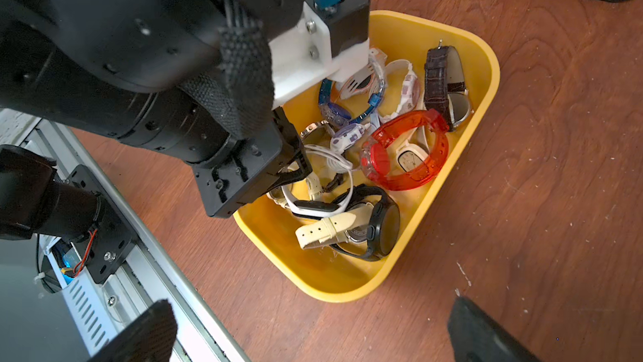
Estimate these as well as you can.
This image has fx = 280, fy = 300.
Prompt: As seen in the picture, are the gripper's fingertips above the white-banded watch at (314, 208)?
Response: no

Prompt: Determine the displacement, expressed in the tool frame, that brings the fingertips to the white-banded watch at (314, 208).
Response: 3 millimeters to the left / 65 millimeters down / 147 millimeters forward

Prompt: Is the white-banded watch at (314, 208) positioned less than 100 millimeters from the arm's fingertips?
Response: no

